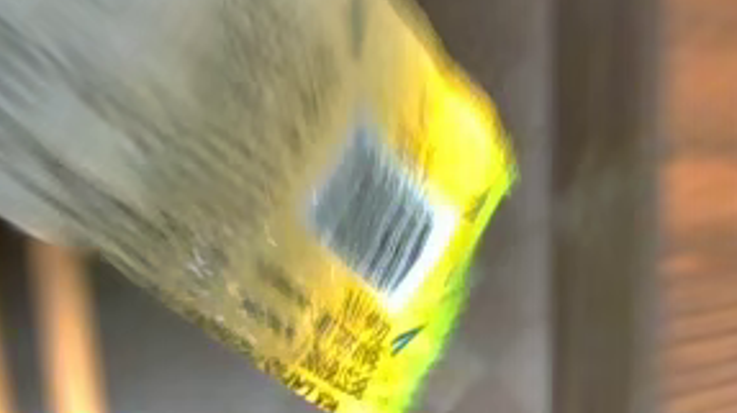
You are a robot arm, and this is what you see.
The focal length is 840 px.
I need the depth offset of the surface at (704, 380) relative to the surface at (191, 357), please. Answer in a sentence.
The surface at (704, 380) is more remote from the camera than the surface at (191, 357) by 0.036m.

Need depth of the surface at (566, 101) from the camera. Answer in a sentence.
The camera depth at the surface at (566, 101) is 0.166m.

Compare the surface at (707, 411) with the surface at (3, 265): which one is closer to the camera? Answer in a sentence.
Of the surface at (3, 265) and the surface at (707, 411), the one nearer the lens is the surface at (3, 265).

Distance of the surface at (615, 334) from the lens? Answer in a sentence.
The image puts the surface at (615, 334) at a depth of 0.171m.

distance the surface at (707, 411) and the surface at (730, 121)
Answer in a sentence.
A string stretched from the surface at (707, 411) to the surface at (730, 121) would measure 0.061m.

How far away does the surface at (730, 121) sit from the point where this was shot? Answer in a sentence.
From where the picture was taken, the surface at (730, 121) is about 0.180m away.

